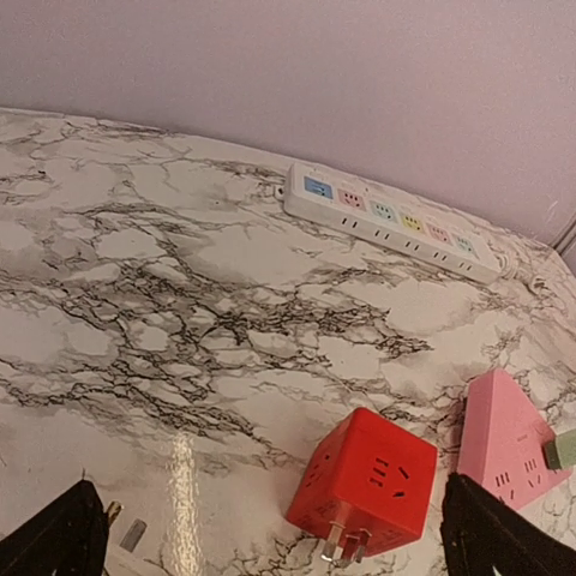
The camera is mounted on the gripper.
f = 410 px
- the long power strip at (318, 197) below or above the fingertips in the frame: Above.
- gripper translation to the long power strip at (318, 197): Right 0.051 meters / up 0.006 meters / forward 0.371 meters.
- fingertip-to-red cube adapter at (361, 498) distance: 0.105 meters.
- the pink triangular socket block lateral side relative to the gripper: Right.
